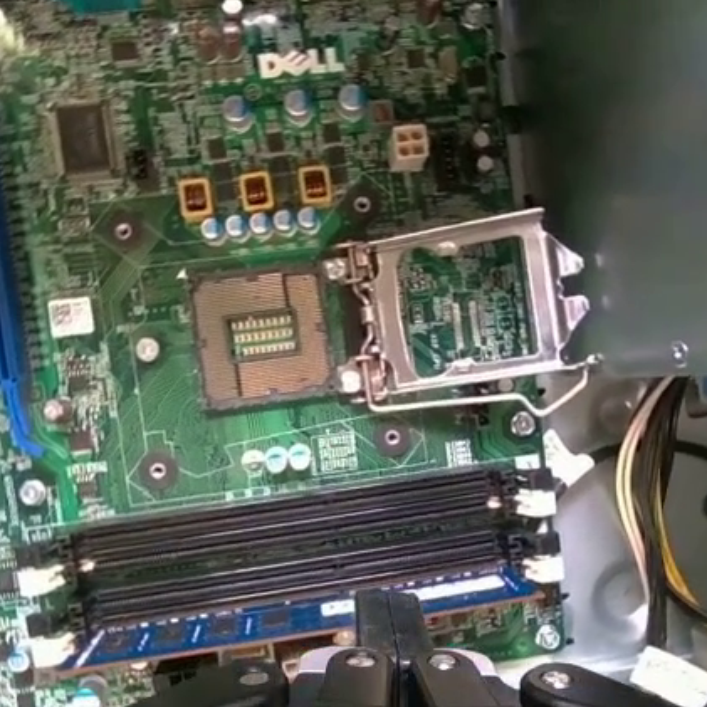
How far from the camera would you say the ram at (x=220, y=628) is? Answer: 18.9 centimeters
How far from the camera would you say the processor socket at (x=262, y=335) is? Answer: 21.0 centimeters
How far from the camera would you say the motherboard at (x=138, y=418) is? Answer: 20.8 centimeters
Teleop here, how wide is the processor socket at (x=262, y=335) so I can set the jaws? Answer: 4.0 centimeters
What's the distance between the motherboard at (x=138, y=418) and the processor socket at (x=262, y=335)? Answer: 4.7 centimeters
